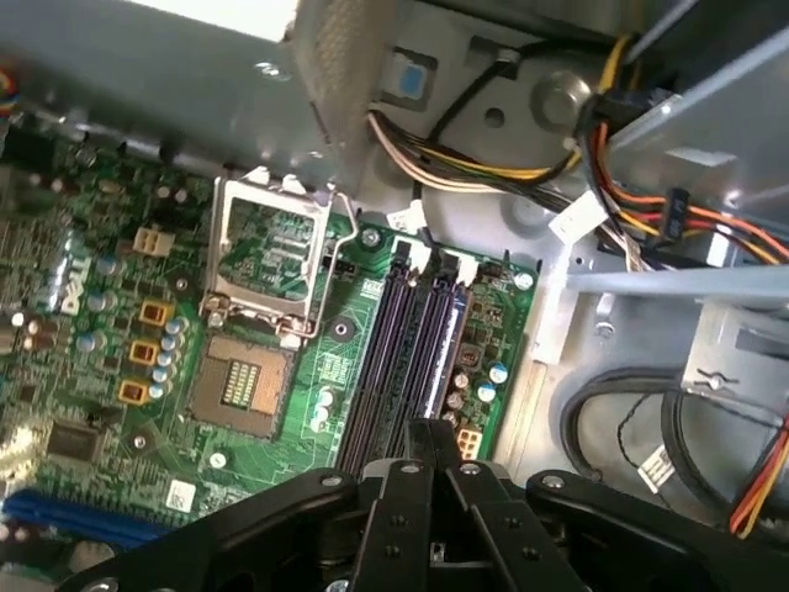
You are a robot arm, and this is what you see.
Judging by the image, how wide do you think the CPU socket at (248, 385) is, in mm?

roughly 42 mm

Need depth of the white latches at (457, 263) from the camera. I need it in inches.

Somewhere near 8.1 in.

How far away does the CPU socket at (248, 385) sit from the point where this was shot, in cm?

The depth is 22.2 cm.

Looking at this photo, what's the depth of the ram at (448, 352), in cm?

Looks like 20.9 cm.

